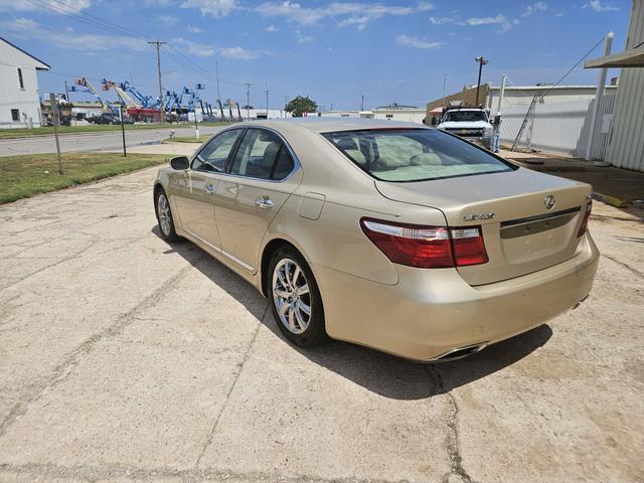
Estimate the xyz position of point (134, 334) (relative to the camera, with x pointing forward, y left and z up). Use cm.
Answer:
(354, 144, -71)

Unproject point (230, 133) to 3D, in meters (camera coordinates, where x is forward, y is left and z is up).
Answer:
(4.42, 0.87, 1.03)

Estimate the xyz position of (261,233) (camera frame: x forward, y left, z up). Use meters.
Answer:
(3.47, 0.46, 0.06)

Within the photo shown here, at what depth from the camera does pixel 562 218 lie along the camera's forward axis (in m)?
2.79

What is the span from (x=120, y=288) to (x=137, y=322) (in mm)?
885

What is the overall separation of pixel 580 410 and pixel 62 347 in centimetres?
342

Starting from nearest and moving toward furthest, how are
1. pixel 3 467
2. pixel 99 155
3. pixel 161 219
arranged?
1. pixel 3 467
2. pixel 161 219
3. pixel 99 155

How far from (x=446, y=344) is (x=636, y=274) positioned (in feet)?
11.4

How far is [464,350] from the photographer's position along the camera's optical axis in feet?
8.17

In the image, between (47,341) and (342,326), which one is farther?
(47,341)

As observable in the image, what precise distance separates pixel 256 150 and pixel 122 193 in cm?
722

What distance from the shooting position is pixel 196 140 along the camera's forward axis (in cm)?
2989

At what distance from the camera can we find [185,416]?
2596mm

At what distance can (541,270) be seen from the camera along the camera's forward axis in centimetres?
270

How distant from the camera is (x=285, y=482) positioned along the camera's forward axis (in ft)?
6.97

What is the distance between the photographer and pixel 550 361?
3111mm

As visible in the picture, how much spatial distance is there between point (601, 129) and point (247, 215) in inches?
678

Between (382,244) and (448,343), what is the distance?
620 millimetres

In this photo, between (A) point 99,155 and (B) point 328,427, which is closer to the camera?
(B) point 328,427

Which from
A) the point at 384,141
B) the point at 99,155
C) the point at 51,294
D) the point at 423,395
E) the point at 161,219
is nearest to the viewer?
the point at 423,395

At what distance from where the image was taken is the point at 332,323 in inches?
112

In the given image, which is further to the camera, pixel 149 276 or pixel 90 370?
pixel 149 276

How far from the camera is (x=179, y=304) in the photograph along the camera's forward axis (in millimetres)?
4094
